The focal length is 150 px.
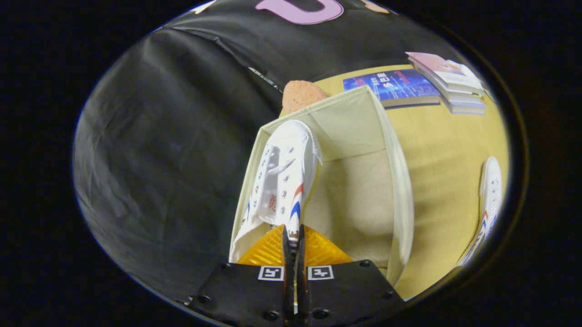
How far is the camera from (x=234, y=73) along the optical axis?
0.523 m

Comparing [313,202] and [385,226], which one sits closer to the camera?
[385,226]

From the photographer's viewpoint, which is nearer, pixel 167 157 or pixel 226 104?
pixel 167 157

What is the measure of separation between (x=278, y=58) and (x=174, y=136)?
61.3 cm

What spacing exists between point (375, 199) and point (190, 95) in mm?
701

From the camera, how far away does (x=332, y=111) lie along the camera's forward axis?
0.178m

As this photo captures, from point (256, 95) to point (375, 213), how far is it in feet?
2.311

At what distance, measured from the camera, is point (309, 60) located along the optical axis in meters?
0.518

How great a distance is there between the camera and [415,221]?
0.573ft

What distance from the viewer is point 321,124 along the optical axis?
0.667ft

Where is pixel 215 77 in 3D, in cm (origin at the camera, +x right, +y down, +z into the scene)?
(-35.2, -46.9, 46.8)

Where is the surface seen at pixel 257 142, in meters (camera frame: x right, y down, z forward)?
(-0.057, -0.047, 0.222)

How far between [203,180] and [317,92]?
51.1cm

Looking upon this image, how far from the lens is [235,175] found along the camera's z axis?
0.553 meters

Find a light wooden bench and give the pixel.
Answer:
(436, 150)

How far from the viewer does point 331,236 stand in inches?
9.49

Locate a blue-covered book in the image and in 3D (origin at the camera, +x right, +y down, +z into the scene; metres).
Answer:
(393, 86), at (0.259, -0.248, 0.264)

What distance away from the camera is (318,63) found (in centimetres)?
52.9

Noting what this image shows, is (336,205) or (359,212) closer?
(359,212)

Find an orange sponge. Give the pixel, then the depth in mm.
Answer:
[301,95], 376 mm
